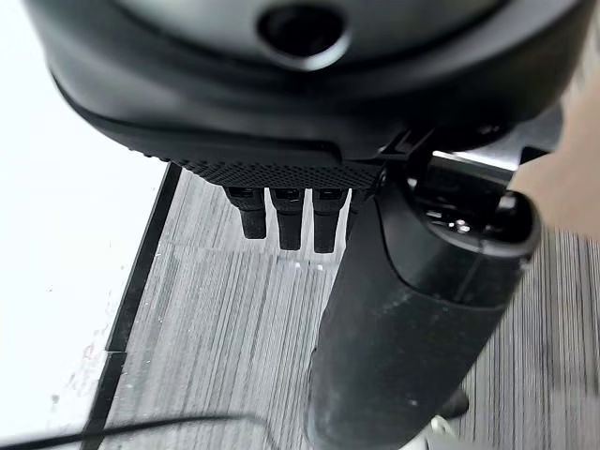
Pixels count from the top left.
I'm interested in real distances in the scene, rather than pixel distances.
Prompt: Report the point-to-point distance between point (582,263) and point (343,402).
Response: 65.1cm

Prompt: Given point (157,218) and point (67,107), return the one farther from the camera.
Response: point (157,218)

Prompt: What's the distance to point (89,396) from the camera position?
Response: 59.1cm

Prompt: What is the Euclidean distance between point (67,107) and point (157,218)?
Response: 28.4cm

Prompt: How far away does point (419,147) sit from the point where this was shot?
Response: 5.6cm

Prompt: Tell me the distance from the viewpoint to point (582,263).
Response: 51.5cm

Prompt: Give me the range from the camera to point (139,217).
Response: 67.7cm

